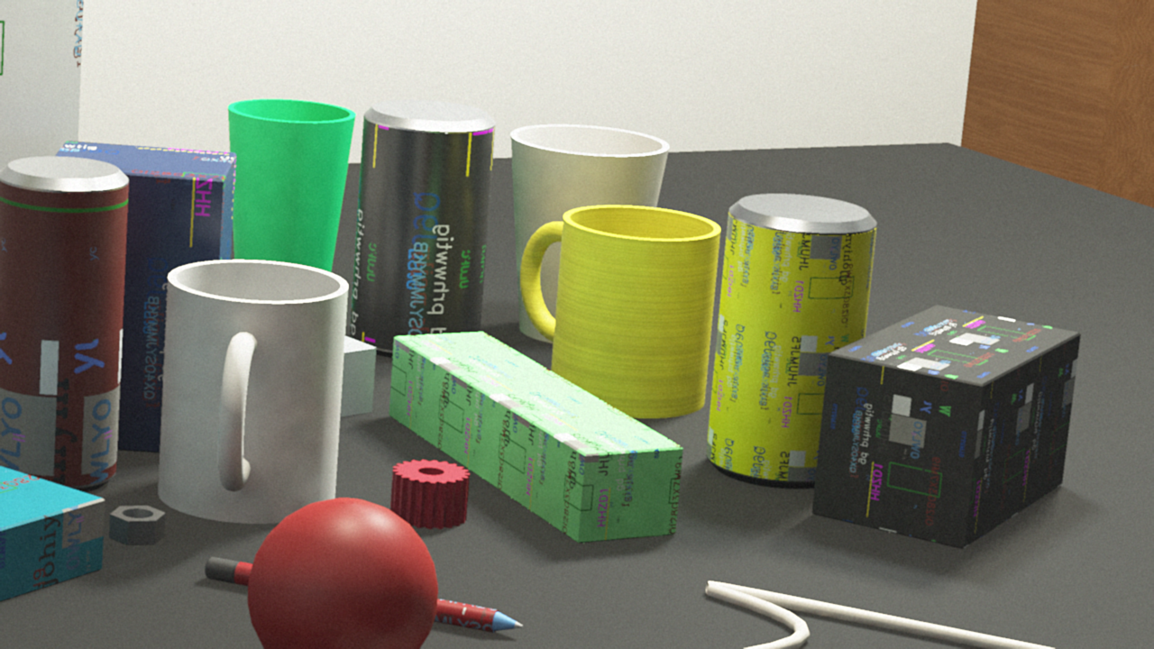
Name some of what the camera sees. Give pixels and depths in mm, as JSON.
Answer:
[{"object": "cup", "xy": [288, 178], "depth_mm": 1527}]

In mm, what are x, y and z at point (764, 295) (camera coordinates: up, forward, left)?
(13, 1304, -82)

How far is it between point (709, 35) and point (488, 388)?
832 mm

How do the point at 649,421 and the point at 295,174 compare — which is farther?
the point at 295,174

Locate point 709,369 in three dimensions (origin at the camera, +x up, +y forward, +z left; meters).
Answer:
(-0.023, 1.520, -0.068)

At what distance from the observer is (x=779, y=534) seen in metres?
1.260

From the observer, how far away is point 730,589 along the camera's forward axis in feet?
3.848

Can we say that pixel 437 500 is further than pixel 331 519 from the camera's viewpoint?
Yes

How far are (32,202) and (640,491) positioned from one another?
0.903 feet

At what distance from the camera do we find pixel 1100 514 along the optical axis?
1326 mm

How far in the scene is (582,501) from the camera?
122.2 cm

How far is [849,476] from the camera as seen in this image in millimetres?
1279

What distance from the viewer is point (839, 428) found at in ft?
4.191

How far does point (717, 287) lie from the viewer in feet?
5.575

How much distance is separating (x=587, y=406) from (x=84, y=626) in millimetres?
282

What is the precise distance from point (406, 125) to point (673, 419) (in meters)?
0.197

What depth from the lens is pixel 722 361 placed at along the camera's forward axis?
1.328 meters

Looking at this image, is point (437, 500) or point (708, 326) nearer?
point (437, 500)
